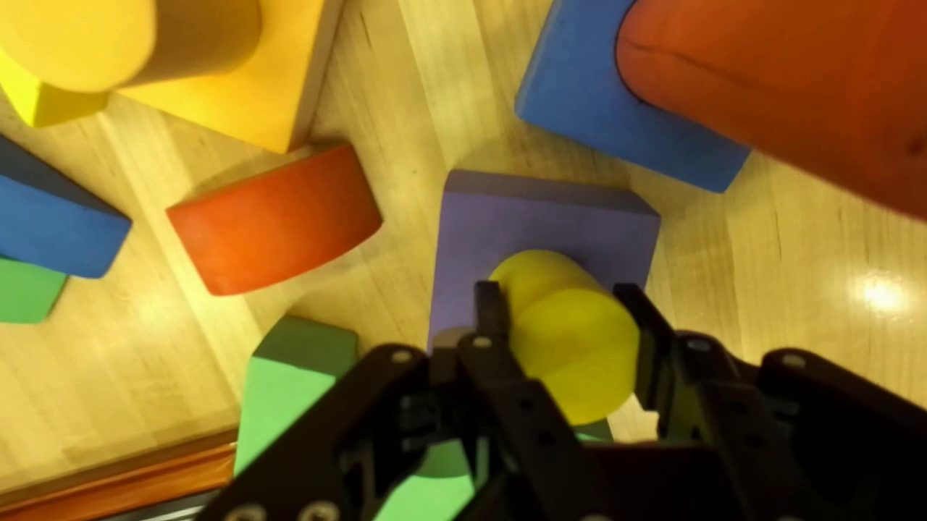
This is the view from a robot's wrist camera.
Compared to the blue block seen at (x=577, y=102), which way vertically is the purple block seen at (x=510, y=214) in the image, down or up? Answer in JSON.
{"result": "down"}
Considering only horizontal position, should the red curved block seen at (x=265, y=229) be moved right or left to be centred in the frame? Answer in JSON.
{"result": "right"}
left or right: which way does the red curved block seen at (x=265, y=229) go to reach the yellow cylinder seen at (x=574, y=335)? Answer in JSON.
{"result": "right"}
